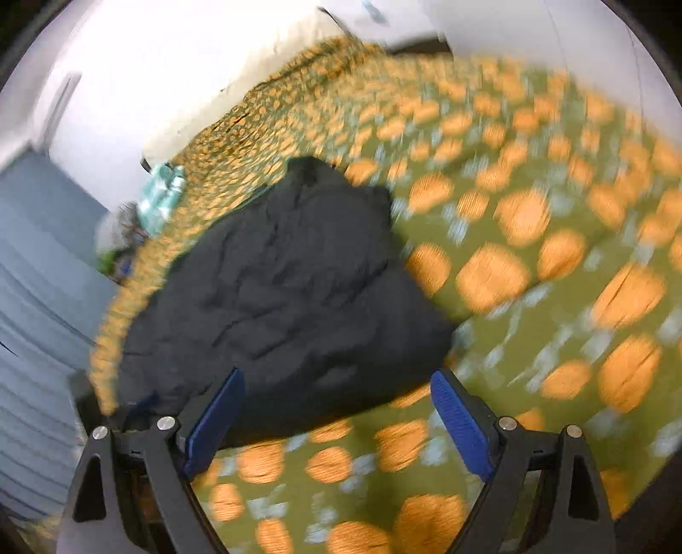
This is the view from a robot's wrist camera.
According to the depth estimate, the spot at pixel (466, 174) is 8.6 inches from the camera.
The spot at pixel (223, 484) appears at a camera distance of 7.1 inches.
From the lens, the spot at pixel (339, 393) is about 6.0 inches away.
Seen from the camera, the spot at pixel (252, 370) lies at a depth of 6.9 inches.
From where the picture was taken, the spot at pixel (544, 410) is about 3.9 inches away.
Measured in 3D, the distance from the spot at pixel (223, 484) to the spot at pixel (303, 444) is 4.3 inches.
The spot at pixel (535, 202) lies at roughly 6.2 inches from the camera.
